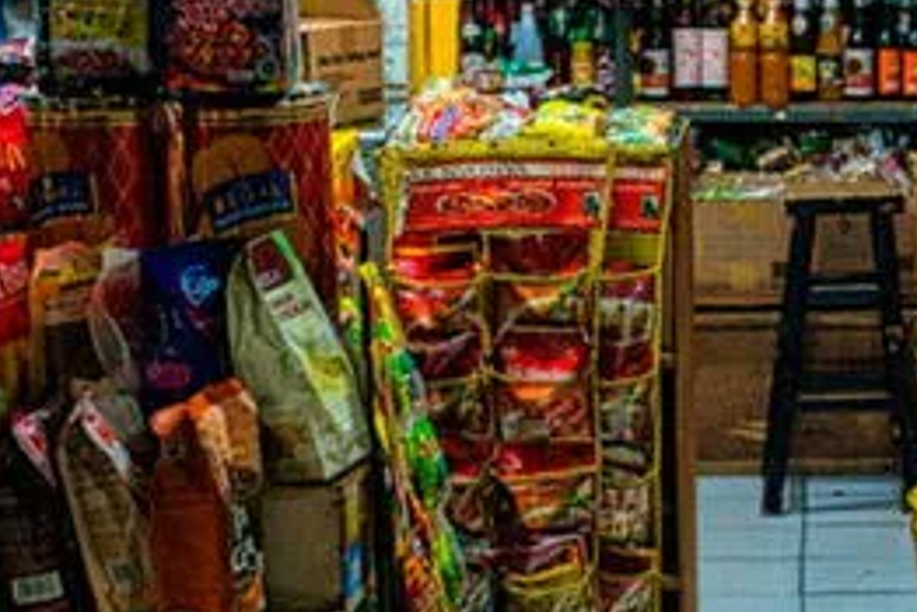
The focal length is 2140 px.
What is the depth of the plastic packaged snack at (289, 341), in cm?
185.1
